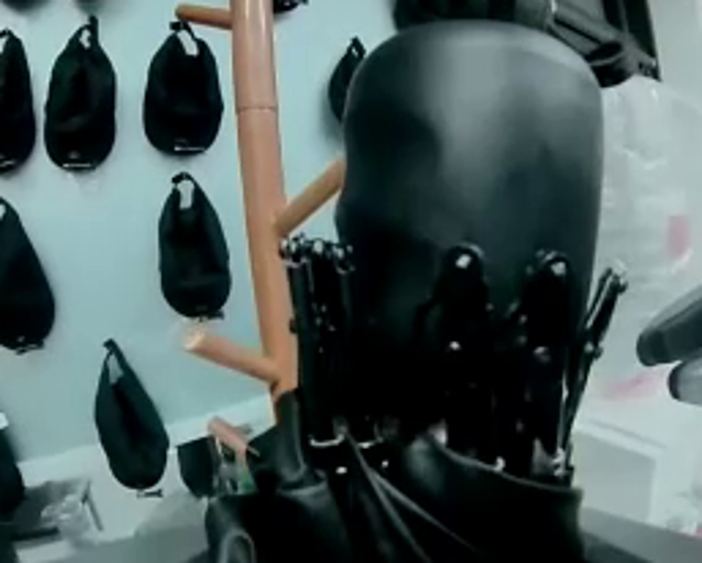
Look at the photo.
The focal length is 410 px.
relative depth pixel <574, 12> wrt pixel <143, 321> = 0.449 m
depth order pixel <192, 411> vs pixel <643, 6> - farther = pixel <643, 6>
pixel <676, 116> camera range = 0.424 m
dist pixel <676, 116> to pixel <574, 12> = 1.180 m
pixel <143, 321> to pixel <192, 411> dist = 0.209 m
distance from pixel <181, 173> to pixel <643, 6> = 2.185 m
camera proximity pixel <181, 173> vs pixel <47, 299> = pixel <47, 299>
